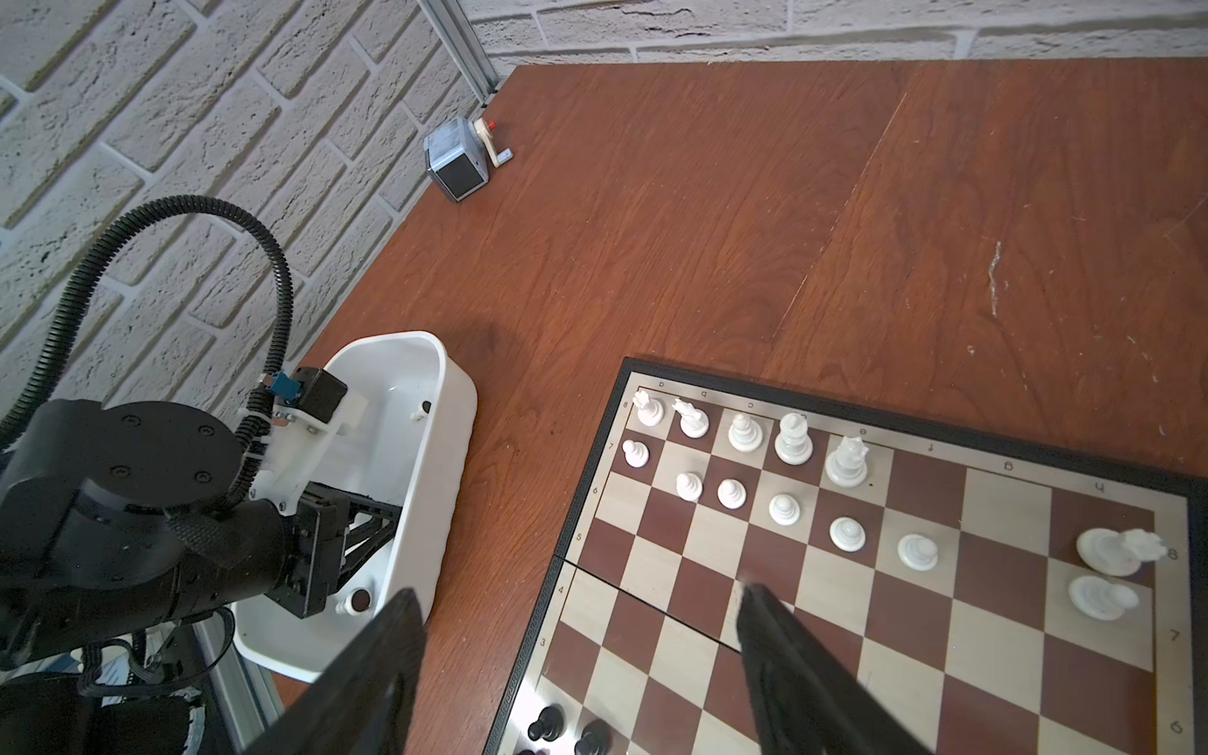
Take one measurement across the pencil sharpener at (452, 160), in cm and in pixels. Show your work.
True size ~ 9.6 cm
Edge pixels: (430, 176), (491, 136)
Size in the image = sqrt((491 - 430)**2 + (176 - 136)**2) = 73 px
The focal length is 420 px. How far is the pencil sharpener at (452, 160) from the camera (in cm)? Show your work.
Depth = focal length * true size / size in the image = 420 * 9.6 / 73 = 55.2 cm
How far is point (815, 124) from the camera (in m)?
0.375
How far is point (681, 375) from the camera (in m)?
0.311
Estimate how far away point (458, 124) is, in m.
0.527
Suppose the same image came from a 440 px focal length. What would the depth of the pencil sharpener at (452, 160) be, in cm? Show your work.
Depth = focal length * true size / size in the image = 440 * 9.6 / 73 = 57.9 cm
